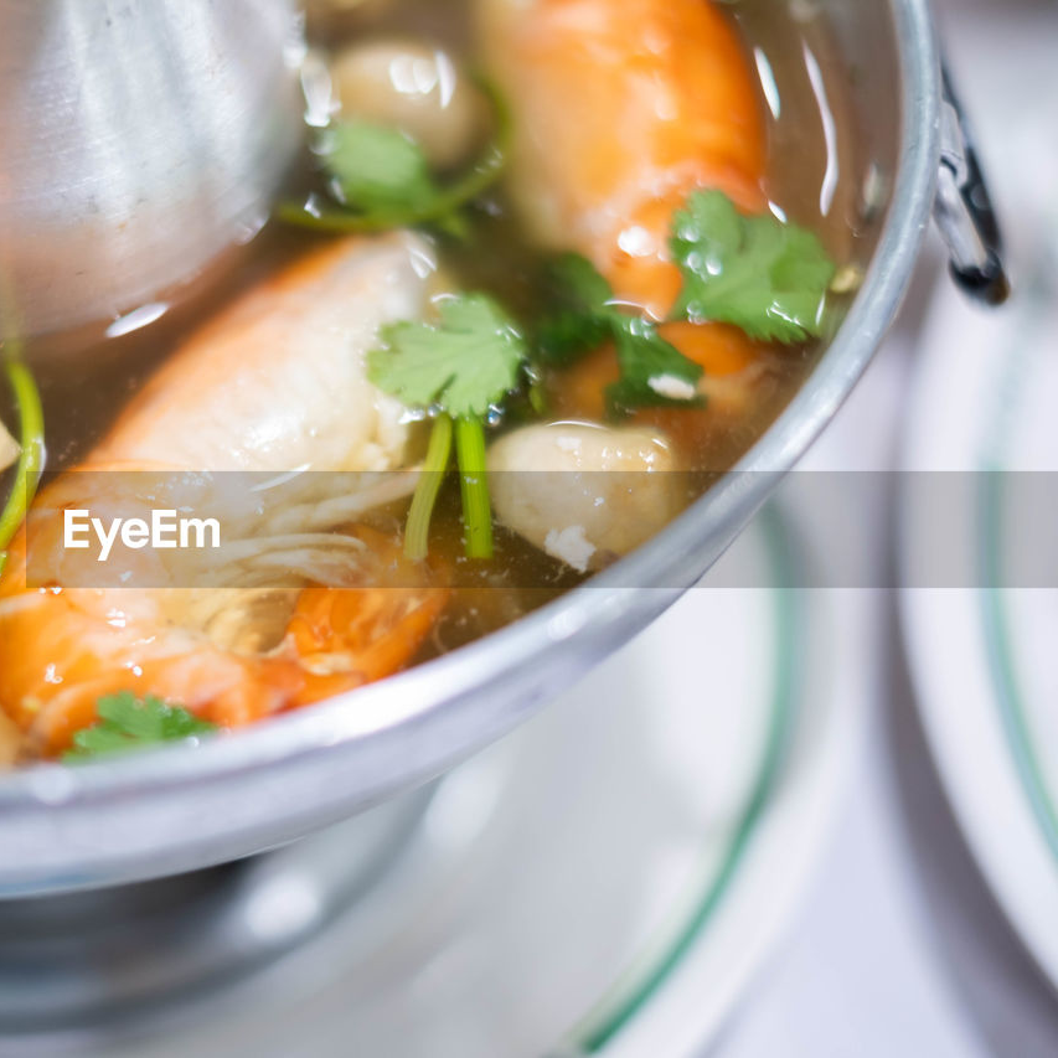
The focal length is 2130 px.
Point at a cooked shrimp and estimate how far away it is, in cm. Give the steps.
Location: (273, 541)
Edge pixels: (58, 751), (429, 254)
Size in the image = √((429 − 58)² + (751 − 254)²) = 620 px
Actual size ≈ 9.4 cm
Depth = focal length × actual size / size in the image = 2130 × 9.4 / 620 = 32.3 cm
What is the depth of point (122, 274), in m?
0.34
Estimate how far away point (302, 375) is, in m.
0.33
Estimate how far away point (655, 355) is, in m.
0.33
